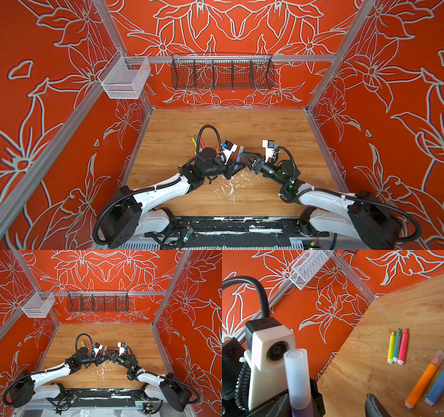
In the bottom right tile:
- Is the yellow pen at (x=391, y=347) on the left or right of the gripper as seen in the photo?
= right
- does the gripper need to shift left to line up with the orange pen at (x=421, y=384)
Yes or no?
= No.
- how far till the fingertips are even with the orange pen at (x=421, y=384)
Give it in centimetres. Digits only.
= 13.1
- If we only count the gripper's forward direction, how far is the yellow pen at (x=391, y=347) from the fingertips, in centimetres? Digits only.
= 27.6
